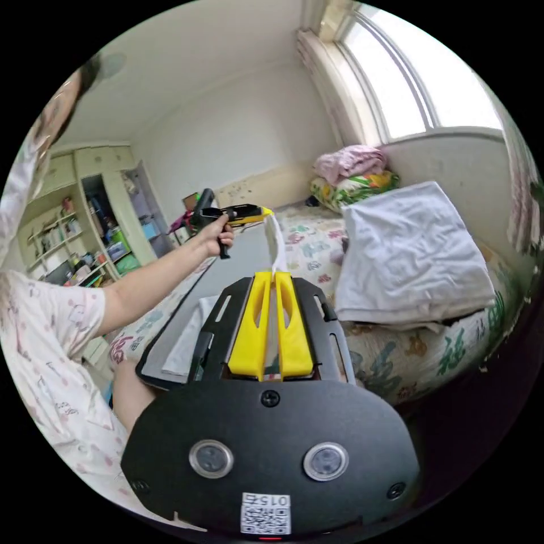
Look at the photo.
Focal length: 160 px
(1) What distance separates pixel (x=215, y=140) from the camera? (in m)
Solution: 2.4 m
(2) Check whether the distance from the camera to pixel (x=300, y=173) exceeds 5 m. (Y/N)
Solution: N
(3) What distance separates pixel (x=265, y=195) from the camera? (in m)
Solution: 3.0 m
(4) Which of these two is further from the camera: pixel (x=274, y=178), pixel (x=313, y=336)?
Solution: pixel (x=274, y=178)
